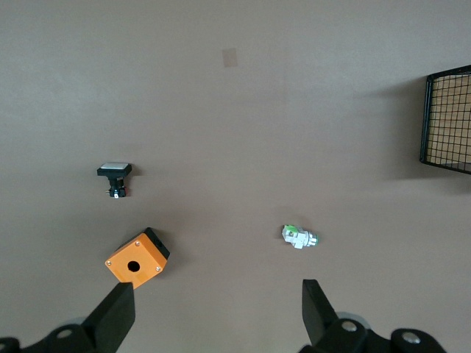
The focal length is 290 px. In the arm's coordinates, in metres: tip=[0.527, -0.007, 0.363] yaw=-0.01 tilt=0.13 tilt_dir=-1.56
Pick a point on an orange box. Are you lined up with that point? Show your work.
Orange box: pixel (137, 257)
Spot straight below the gripper: (231, 169)
Offset right in the image ≈ -0.168 m
Offset up in the image ≈ -0.144 m
Image right, in the arm's axes = (cos(yaw), sin(yaw)) = (cos(-0.01), sin(-0.01)) = (1.000, -0.010)
Image up, in the arm's axes = (-sin(yaw), cos(yaw)) = (0.010, 1.000)
Move = offset right × image right + offset up × image up = -0.168 × (1.000, -0.010) + (-0.144) × (0.010, 1.000) = (-0.169, -0.142) m
New position = tip + move = (0.527, -0.007) + (-0.169, -0.142) = (0.358, -0.149) m
Length of the move = √((-0.169)² + (-0.142)²) = 0.221 m
Lined up (within 0.02 m)? 0.221 ≥ 0.02, so no
